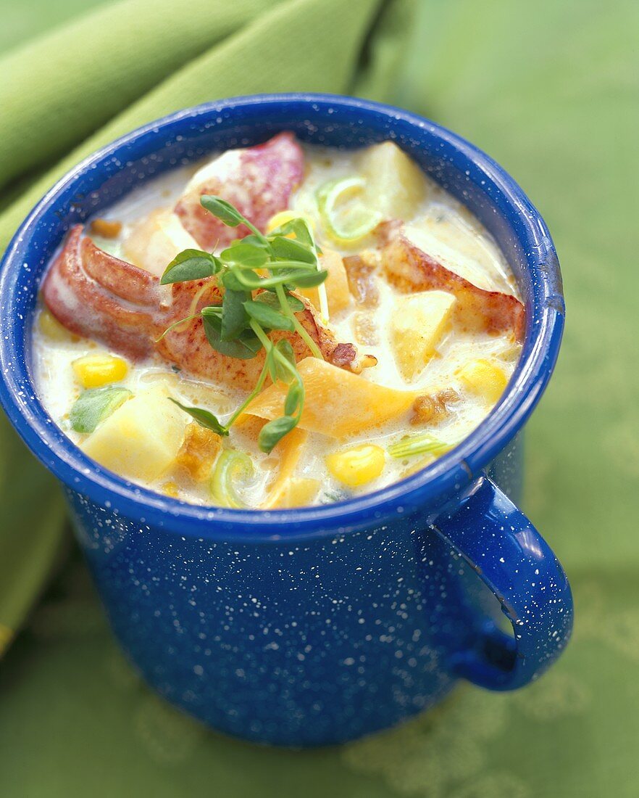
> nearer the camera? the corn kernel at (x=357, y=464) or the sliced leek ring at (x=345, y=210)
the corn kernel
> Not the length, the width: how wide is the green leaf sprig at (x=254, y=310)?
2.8 cm
